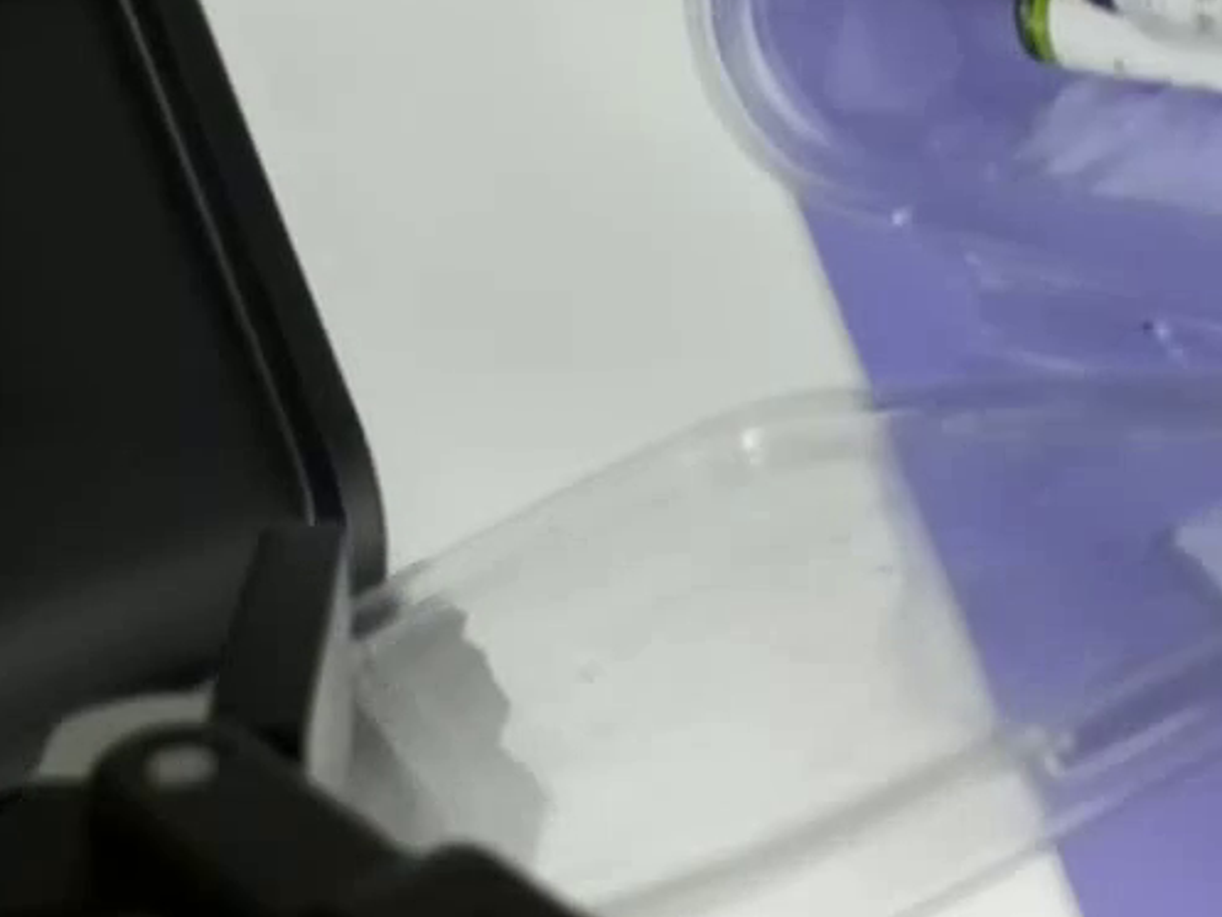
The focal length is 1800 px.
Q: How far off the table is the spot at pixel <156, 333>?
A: Its height is 1.5in.
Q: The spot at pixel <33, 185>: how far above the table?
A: Its height is 2.2in.
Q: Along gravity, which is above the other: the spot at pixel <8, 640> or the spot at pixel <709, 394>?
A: The spot at pixel <8, 640> is higher.
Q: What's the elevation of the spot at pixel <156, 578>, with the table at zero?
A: Its height is 2.4in.
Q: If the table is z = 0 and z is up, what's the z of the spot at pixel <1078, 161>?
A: It's 0.0in up.
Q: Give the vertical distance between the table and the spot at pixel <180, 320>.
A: It's 1.2in up.
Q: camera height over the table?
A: It's 11.1in up.
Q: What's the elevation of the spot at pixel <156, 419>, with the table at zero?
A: It's 1.8in up.
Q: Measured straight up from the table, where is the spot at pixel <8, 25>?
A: Its height is 1.9in.
